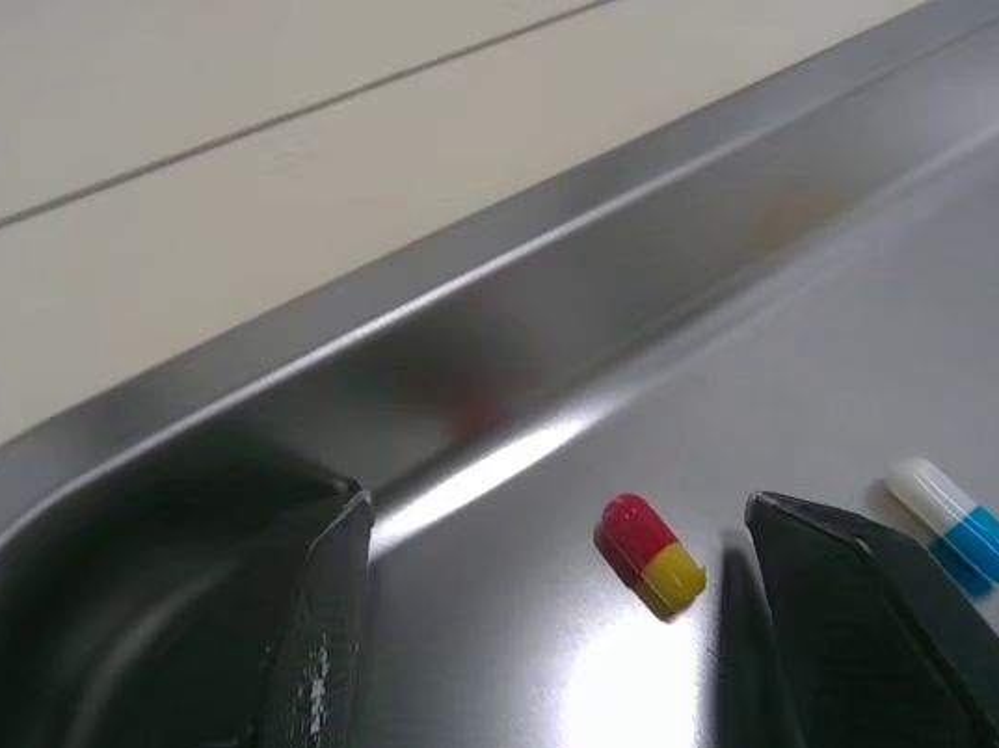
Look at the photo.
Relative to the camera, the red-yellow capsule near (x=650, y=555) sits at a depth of 4.3 inches.
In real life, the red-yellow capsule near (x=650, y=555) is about 0.7 inches long.
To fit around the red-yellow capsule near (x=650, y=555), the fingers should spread 0.4 inches.
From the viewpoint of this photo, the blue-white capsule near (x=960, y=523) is 4.4 inches away.
